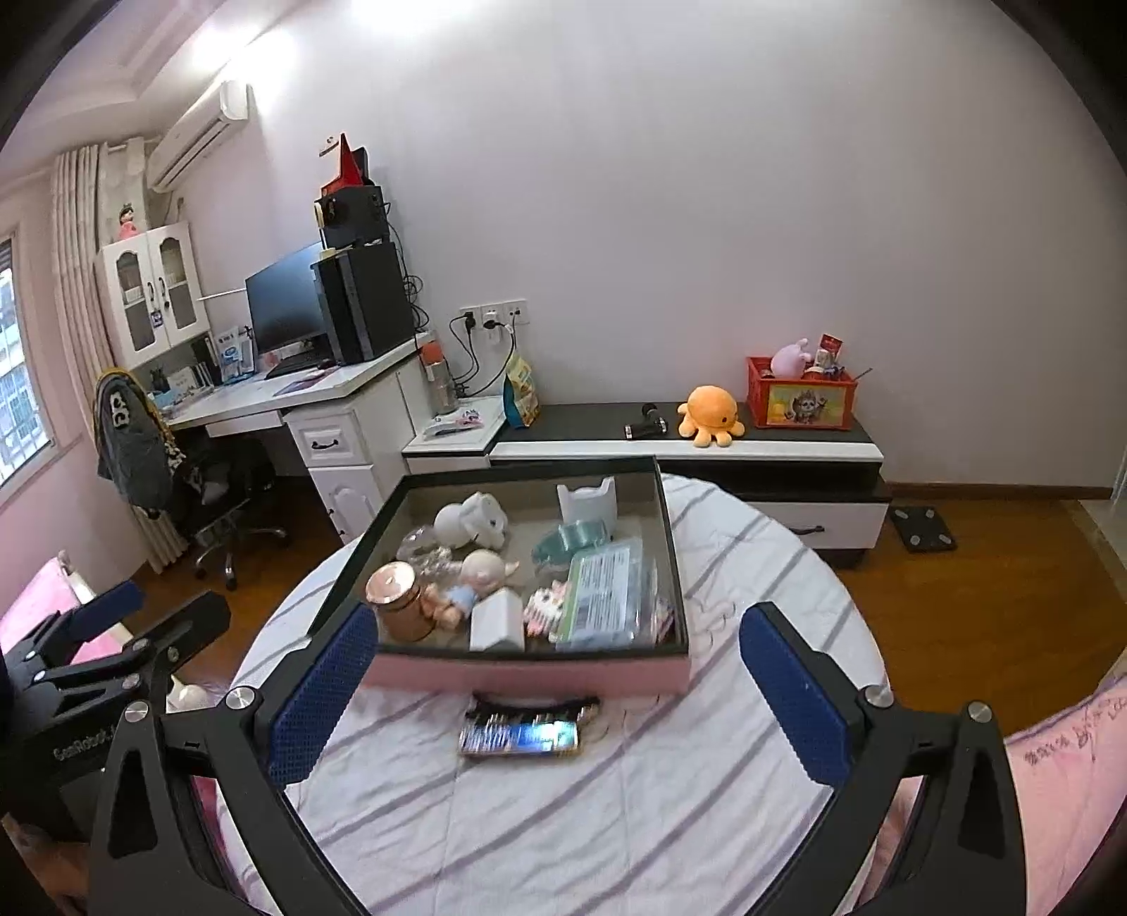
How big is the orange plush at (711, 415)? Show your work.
Physical size ≈ 15.6 cm
Edge pixels: (710, 385), (712, 441)
Size in pixels = √((712 - 710)² + (441 - 385)²) = 56 px
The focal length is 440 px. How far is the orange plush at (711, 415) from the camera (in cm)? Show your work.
Distance from the camera = focal length · physical size / size in pixels = 440 · 15.6 / 56 = 122.6 cm
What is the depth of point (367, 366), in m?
1.180
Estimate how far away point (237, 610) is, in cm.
137.6
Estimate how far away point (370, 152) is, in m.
1.145
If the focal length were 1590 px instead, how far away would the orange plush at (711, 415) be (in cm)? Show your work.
Distance from the camera = focal length · physical size / size in pixels = 1590 · 15.6 / 56 = 442.9 cm
